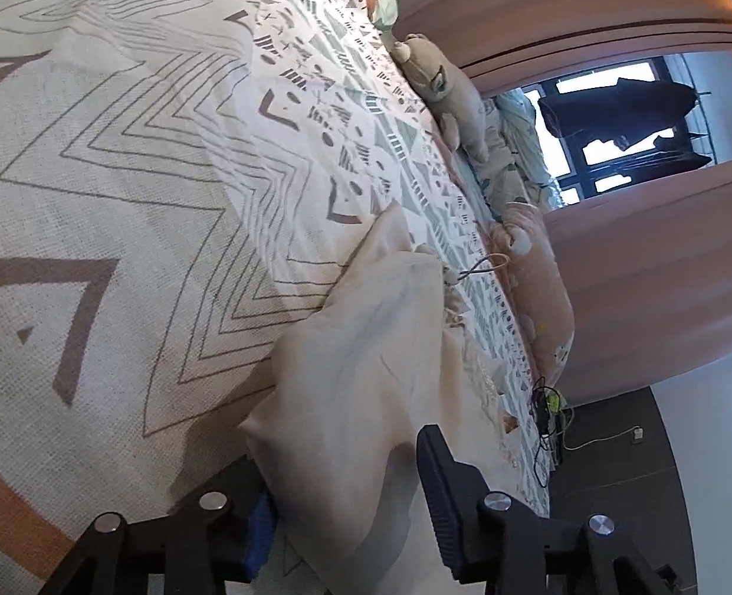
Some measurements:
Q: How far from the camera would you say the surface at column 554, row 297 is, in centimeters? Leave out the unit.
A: 113
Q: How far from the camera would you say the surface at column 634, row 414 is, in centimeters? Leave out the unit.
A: 163
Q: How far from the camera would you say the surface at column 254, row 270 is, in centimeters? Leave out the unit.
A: 14
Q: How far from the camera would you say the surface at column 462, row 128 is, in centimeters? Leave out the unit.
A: 113
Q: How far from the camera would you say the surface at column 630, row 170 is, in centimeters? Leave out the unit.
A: 177
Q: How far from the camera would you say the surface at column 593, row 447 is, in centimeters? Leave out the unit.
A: 162
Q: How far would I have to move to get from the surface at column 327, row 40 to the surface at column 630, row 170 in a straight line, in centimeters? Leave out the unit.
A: 226
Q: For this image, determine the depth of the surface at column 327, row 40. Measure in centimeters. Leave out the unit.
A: 40
